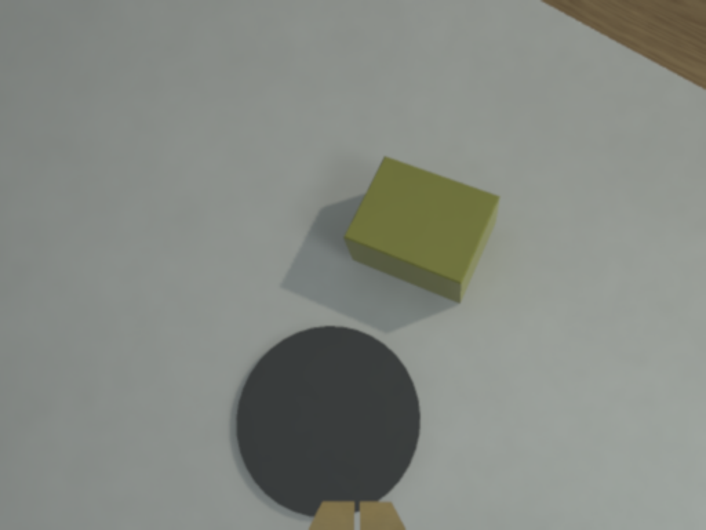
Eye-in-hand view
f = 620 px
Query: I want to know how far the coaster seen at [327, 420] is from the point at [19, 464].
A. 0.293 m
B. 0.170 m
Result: B
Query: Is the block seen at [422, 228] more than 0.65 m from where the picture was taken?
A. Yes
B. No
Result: B
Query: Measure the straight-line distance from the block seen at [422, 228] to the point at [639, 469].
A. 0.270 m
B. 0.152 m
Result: B
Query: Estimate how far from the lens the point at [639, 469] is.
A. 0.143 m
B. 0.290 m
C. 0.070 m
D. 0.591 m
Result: B
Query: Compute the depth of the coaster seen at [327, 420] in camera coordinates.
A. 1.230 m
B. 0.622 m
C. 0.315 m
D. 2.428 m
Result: C
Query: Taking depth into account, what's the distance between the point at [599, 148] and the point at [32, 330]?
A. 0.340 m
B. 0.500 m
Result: A
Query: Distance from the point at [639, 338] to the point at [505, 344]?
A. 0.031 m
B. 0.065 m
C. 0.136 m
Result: B
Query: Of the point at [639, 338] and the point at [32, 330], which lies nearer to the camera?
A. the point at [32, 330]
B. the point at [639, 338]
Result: B
